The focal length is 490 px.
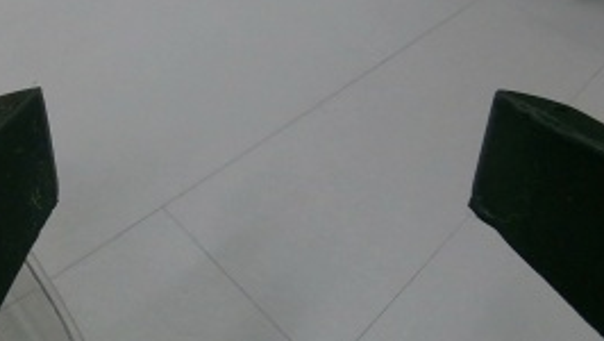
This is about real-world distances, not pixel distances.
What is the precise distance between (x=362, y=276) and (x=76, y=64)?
0.177 meters

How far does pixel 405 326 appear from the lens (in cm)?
19.6

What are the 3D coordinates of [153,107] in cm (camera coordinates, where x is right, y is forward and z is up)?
(-7.4, 23.7, 3.1)

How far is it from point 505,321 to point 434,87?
0.457 ft

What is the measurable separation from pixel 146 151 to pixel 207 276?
6.8 centimetres

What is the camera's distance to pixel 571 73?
0.337 m

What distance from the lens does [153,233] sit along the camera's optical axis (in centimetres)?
19.4

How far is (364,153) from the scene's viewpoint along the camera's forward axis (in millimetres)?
250

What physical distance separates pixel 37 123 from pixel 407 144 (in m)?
0.204

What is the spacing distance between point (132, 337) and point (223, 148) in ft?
0.315

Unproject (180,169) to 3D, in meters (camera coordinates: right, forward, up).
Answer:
(-0.055, 0.217, 0.000)

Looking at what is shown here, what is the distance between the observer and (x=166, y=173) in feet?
0.702

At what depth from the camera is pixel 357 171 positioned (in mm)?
241

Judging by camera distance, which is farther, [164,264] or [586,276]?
[164,264]

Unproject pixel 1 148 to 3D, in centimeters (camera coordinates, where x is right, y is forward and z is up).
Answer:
(-4.8, 7.2, 0.3)

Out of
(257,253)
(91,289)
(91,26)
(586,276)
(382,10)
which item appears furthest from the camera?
(382,10)

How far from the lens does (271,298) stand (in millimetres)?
189

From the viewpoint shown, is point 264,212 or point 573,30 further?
point 573,30

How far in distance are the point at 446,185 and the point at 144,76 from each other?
0.161 m

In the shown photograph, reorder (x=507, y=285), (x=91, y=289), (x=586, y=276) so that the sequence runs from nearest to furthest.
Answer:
(x=586, y=276) → (x=91, y=289) → (x=507, y=285)

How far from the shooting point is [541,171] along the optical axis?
87 millimetres

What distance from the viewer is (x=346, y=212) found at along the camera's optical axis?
22.4 centimetres

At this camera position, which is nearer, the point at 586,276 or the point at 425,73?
the point at 586,276
